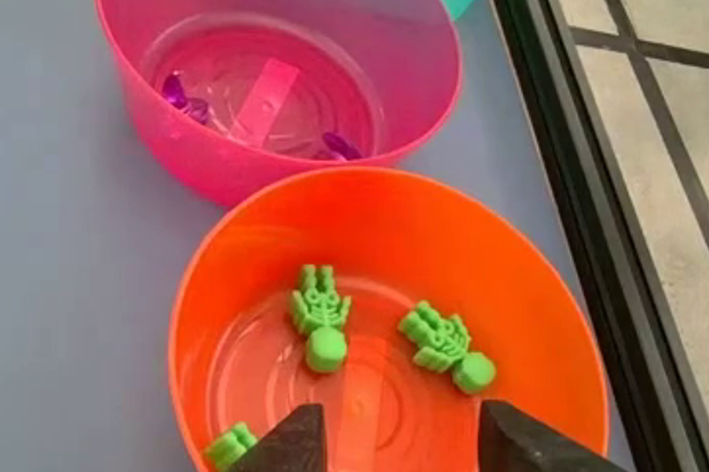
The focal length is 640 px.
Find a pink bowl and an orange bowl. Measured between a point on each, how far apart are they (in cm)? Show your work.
Pink bowl: pixel (298, 61), depth ≈ 25.1 cm
Orange bowl: pixel (416, 245), depth ≈ 20.2 cm
Offset in the image plane ≈ 8.9 cm
Depth offset = 25.1 - 20.2 = 4.9 cm
Straight-line distance = √(offset in the image plane² + depth offset²) = √(8.9² + 4.9²) = 10.2 cm
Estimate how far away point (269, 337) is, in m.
0.196
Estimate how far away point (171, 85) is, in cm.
22.6
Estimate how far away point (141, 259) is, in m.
0.200
